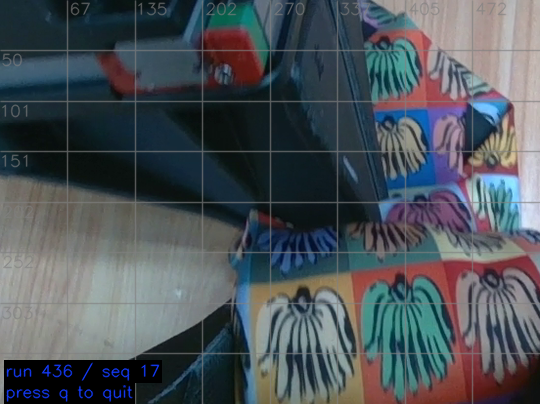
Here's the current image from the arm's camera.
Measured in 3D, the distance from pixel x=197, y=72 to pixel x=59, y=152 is 2 inches.
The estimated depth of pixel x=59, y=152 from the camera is 5 inches.
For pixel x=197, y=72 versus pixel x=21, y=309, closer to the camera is pixel x=197, y=72.
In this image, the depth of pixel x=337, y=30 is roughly 4 inches.
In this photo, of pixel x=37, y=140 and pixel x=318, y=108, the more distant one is pixel x=37, y=140.
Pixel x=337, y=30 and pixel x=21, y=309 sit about 4 inches from each other.
